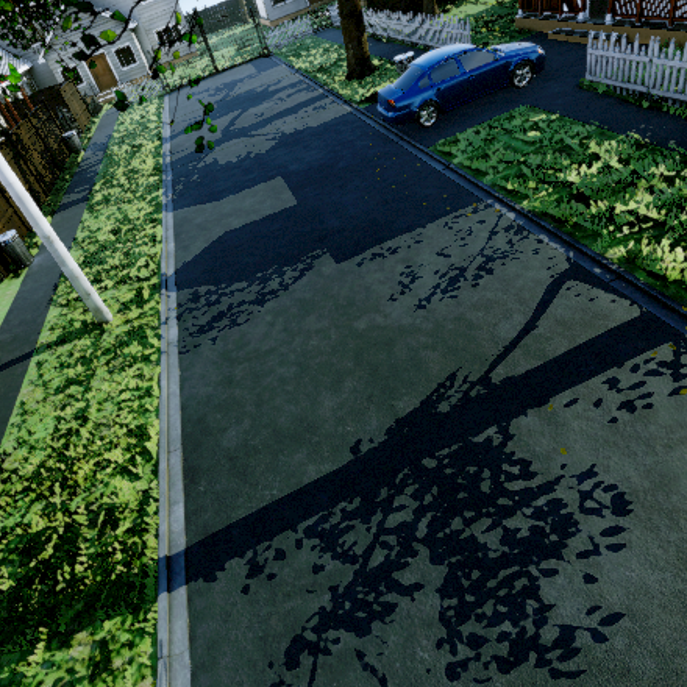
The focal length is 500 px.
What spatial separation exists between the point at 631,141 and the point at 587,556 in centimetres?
870

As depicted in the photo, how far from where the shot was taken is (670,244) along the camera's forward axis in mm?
7732

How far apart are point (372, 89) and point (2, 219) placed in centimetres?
1297

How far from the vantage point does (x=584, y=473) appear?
529cm

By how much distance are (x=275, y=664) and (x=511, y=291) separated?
595cm

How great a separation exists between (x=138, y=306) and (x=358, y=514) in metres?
7.17

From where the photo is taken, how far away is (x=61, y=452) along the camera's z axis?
292 inches

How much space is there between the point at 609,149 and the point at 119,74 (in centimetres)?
3600

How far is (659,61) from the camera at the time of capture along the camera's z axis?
35.6 ft

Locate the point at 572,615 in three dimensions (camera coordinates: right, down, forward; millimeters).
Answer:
(1925, 2319, 4320)

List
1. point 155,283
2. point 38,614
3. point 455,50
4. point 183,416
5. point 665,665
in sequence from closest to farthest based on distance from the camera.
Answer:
point 665,665 → point 38,614 → point 183,416 → point 155,283 → point 455,50

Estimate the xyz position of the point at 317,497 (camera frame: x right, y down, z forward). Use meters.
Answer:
(-0.32, 1.81, 5.81)

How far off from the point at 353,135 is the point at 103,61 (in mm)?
28809

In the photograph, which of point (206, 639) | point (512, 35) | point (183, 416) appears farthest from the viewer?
point (512, 35)

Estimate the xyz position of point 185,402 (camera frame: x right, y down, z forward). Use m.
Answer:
(-2.54, 0.94, 7.76)

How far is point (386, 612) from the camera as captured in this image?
4.66 metres

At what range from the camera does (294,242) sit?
1094 centimetres

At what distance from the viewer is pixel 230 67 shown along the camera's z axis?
31.2 meters

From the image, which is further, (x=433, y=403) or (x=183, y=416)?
(x=183, y=416)

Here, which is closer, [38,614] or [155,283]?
[38,614]

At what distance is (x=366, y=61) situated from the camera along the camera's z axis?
19.7m

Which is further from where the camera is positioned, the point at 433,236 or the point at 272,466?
the point at 433,236

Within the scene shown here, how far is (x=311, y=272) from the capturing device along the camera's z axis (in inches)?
385
